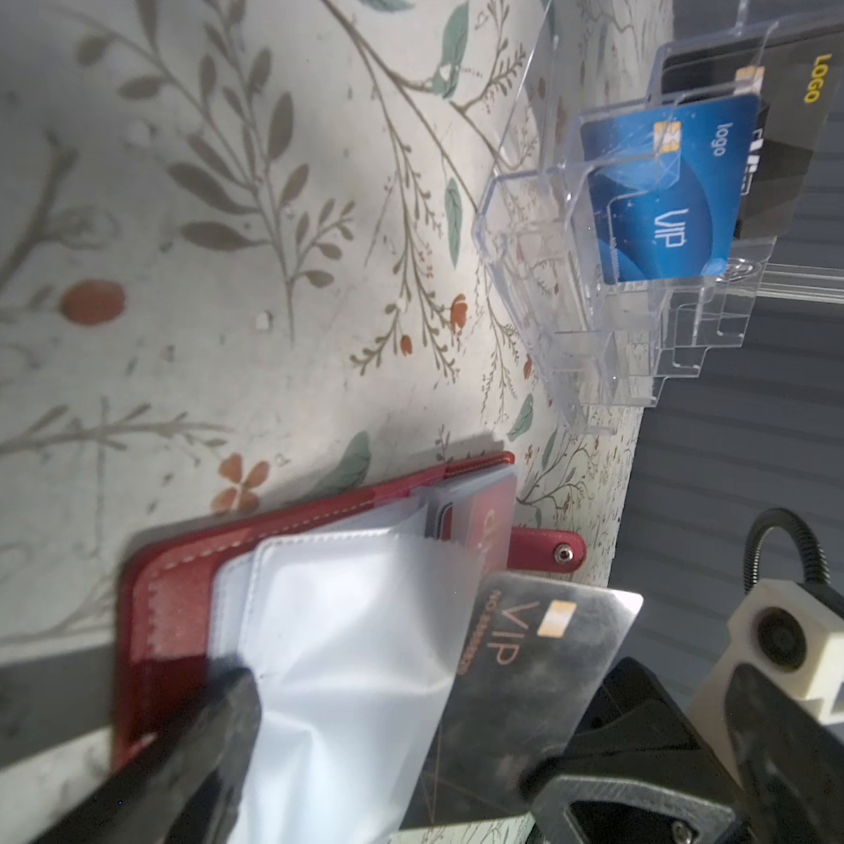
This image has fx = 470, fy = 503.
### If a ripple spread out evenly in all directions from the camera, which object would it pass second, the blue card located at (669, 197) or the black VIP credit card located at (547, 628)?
the blue card

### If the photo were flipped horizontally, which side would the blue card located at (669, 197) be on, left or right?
left

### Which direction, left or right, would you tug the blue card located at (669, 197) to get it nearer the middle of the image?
left

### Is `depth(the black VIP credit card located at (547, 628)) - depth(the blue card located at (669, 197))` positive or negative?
negative

